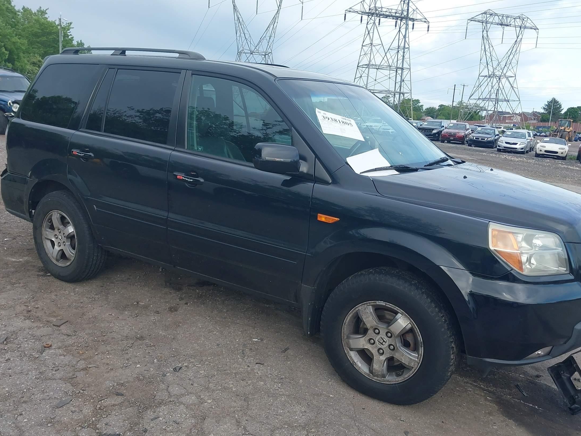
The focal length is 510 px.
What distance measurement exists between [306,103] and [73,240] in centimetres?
249

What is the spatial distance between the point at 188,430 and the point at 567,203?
264 cm

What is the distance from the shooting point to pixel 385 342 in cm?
304

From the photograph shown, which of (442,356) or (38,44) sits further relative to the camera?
(38,44)

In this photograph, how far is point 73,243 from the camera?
15.0 feet

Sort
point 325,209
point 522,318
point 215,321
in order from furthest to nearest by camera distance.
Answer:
1. point 215,321
2. point 325,209
3. point 522,318

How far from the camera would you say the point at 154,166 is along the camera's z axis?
3.86 meters

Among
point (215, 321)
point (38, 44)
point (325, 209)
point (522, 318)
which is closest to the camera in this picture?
point (522, 318)

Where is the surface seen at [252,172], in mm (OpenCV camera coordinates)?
(-251, -305, 3439)

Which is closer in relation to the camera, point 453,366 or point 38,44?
point 453,366

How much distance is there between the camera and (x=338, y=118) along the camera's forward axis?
3.60 meters

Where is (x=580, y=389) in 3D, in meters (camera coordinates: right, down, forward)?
(1.83, 1.09, 3.20)

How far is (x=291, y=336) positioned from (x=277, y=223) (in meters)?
1.05

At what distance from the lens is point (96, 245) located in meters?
4.47

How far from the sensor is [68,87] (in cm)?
456

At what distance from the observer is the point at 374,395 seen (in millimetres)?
3124

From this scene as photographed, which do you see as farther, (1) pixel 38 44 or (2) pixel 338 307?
(1) pixel 38 44

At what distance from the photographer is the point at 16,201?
484 cm

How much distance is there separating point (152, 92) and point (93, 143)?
2.22 ft

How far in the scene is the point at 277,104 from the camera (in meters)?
3.44

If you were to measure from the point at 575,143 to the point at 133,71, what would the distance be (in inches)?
2266

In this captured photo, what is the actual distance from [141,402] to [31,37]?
65894 millimetres

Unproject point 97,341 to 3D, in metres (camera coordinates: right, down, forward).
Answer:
(-1.38, 0.88, 3.67)
